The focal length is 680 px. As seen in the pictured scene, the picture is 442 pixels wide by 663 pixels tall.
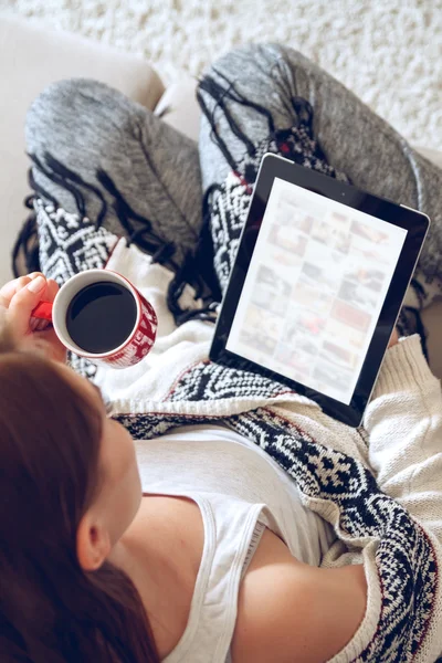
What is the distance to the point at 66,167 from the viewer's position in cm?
87

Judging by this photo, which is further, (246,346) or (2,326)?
(246,346)

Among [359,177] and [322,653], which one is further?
[359,177]

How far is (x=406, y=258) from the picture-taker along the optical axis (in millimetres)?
714

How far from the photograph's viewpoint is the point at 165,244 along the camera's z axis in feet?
2.98

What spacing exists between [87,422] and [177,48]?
1.10m

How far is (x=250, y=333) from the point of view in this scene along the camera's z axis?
31.2 inches

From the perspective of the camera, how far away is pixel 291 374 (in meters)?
0.79

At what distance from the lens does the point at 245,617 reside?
0.57 meters

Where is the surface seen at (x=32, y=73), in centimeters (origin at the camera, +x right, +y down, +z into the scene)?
(-28, -38, 100)

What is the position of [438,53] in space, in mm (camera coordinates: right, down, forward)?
(406, -519, 1280)

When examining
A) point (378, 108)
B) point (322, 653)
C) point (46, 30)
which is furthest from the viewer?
point (378, 108)

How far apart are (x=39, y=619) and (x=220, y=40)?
3.89 ft

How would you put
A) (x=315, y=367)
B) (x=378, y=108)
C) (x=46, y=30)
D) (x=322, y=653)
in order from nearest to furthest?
(x=322, y=653) → (x=315, y=367) → (x=46, y=30) → (x=378, y=108)

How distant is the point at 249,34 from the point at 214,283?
66cm

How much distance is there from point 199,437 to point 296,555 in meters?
0.17

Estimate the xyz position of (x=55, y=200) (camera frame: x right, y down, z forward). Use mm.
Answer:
(-212, -168, 879)

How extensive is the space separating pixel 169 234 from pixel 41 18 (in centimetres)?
80

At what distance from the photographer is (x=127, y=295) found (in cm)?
66

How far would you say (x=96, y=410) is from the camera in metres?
0.48

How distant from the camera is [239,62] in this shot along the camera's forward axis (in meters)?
0.91

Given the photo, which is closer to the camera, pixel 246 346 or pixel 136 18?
pixel 246 346

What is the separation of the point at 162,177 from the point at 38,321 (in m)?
0.32
